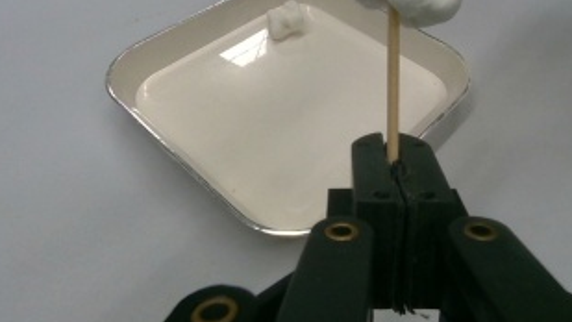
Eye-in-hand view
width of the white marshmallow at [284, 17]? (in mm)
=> ~21 millimeters
